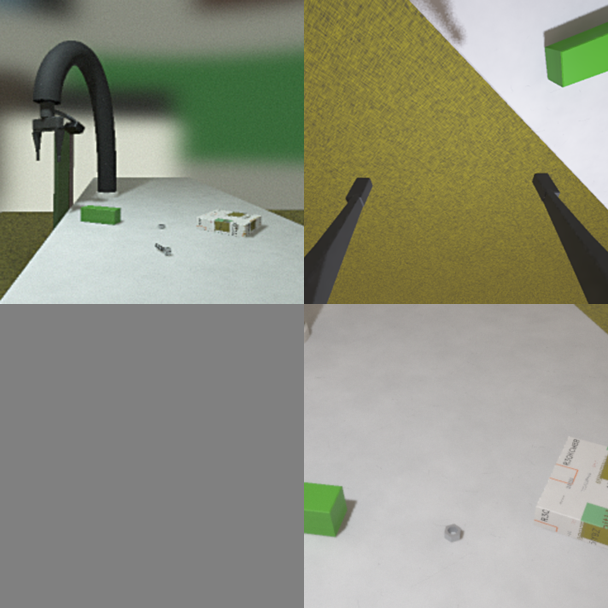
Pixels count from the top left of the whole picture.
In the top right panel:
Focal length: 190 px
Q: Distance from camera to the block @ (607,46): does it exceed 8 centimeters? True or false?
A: True
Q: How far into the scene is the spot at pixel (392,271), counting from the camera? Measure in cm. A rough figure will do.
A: Roughly 234 centimeters
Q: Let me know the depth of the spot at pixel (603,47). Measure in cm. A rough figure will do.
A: Roughly 19 centimeters
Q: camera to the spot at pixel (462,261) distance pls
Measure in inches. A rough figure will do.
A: Roughly 90 inches
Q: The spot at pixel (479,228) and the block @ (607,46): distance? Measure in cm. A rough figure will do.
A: Roughly 195 centimeters
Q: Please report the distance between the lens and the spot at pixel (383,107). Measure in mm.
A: Roughly 1163 millimeters
